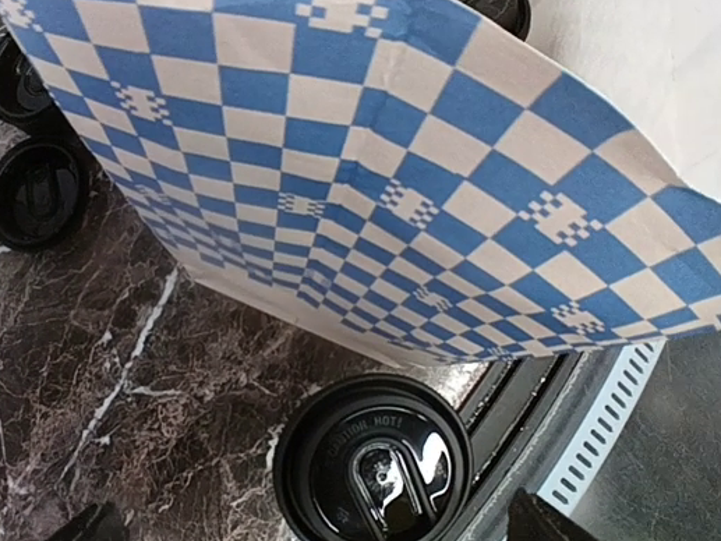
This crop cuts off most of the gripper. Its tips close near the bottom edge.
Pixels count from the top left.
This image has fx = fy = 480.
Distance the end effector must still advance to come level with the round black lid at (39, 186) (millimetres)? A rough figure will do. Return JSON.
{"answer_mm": 261}

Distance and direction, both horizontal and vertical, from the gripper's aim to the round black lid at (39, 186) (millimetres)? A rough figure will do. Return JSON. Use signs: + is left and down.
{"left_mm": 207, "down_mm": -21}

